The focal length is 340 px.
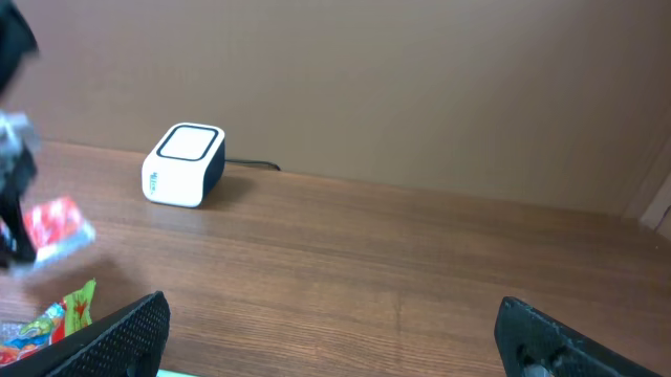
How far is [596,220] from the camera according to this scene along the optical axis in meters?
0.59

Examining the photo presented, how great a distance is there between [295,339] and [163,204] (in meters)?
0.30

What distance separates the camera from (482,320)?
350 mm

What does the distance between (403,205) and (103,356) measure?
52.2cm

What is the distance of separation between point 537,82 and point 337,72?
32.1 centimetres

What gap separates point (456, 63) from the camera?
1.761ft

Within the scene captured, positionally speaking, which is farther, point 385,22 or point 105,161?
point 105,161

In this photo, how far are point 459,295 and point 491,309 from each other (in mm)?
34

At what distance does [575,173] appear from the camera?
597mm

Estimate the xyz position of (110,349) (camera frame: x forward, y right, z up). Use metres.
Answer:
(0.071, -0.047, -0.034)

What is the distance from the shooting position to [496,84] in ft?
1.79

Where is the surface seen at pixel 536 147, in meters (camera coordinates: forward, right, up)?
(0.583, 0.352, 0.070)

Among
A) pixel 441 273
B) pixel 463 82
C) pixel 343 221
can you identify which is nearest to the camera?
pixel 441 273

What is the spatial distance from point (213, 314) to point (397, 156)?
1.350ft

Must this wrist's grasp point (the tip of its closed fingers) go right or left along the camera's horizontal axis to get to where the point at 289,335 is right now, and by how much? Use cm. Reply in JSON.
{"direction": "left", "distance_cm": 3.8}

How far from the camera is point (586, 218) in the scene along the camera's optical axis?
0.60 metres

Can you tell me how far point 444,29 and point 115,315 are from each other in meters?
0.56

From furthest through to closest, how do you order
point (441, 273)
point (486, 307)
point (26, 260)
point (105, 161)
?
point (105, 161), point (441, 273), point (486, 307), point (26, 260)

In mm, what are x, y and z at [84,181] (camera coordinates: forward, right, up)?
(521, -383, 9)

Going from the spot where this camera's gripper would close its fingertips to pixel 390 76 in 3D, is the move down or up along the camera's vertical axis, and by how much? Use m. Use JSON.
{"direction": "up", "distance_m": 0.215}

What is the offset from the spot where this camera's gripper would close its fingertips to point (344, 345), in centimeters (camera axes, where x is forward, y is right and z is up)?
(20.9, 1.1, -10.7)

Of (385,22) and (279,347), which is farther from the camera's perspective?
(385,22)

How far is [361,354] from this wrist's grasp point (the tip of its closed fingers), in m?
0.23

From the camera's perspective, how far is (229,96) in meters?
0.59

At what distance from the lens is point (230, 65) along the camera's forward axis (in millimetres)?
567

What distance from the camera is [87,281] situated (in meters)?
0.34

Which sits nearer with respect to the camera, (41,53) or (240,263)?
(240,263)
